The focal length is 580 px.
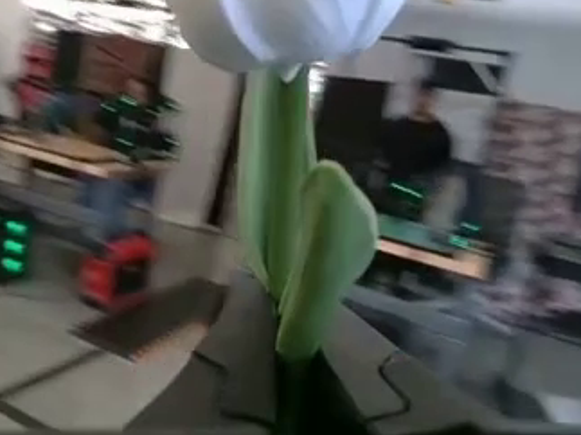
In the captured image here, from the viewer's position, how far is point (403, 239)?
3.073 m

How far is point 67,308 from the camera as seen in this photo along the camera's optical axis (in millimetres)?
3278

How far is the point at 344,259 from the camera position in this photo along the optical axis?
8.3cm

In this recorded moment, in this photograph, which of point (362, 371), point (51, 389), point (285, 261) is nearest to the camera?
point (362, 371)

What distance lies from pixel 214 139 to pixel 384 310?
8.942 ft

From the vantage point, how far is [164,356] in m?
3.011

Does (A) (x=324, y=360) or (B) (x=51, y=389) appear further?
(B) (x=51, y=389)

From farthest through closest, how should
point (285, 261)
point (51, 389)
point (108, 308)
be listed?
point (108, 308)
point (51, 389)
point (285, 261)

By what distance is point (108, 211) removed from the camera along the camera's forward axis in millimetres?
3526

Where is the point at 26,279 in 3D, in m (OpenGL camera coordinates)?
(-1.677, -0.396, -3.500)

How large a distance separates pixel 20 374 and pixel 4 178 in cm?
165.6

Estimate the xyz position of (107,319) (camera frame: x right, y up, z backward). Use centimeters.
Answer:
(-106.0, -58.8, -325.3)

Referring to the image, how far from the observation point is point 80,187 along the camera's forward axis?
139.80 inches

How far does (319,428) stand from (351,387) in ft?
0.042

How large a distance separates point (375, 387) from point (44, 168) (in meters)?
3.895

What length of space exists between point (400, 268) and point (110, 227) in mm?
1757

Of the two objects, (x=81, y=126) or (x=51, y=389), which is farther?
(x=81, y=126)

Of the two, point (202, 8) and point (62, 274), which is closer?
point (202, 8)

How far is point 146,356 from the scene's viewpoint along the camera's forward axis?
296.0 centimetres

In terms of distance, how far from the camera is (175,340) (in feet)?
10.531

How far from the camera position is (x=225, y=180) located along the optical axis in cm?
534.8

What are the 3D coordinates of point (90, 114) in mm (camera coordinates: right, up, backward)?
(-1344, 696, -3765)

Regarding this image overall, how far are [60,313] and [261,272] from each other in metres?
3.391
